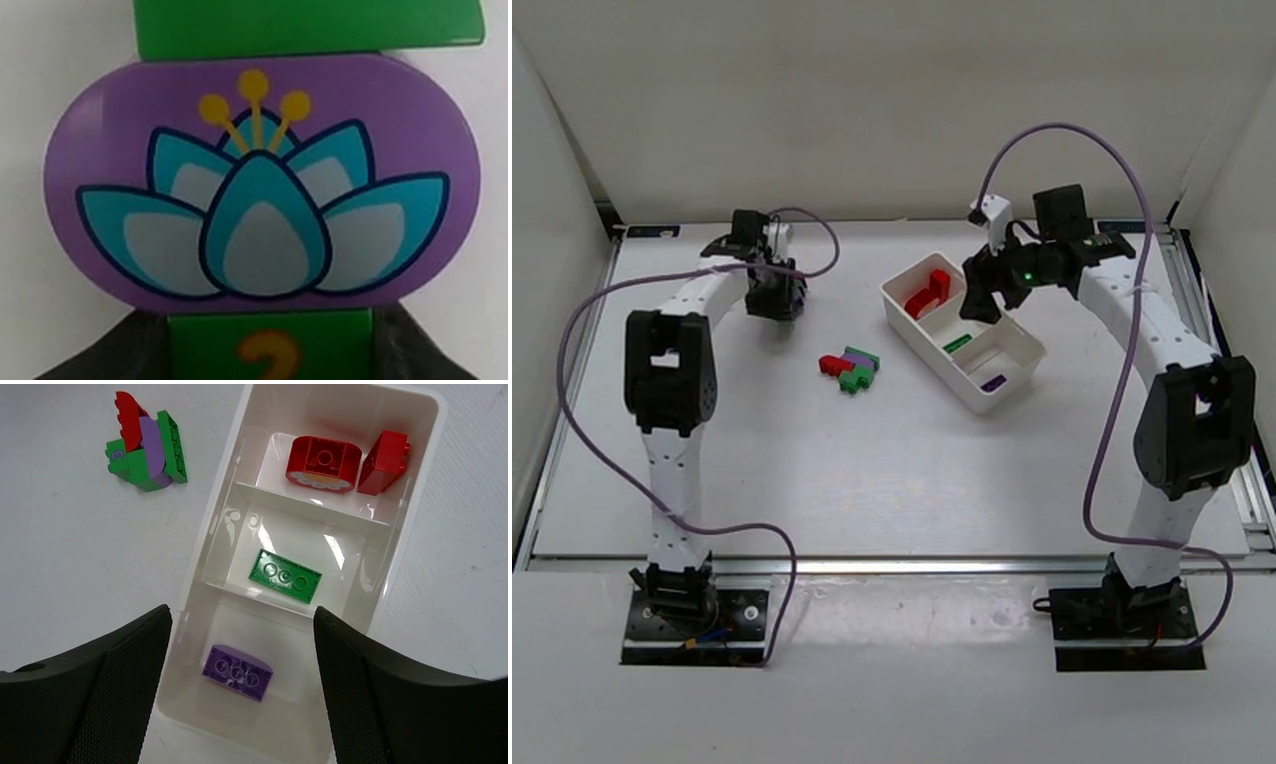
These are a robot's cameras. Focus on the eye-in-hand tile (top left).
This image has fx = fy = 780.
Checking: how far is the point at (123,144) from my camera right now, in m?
0.111 meters.

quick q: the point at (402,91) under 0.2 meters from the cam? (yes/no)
Yes.

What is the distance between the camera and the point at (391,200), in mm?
112 millimeters.

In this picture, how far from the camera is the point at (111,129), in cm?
11.0 centimeters.

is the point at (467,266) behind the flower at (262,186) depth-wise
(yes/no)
Yes.

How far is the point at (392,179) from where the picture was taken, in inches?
4.4 inches.

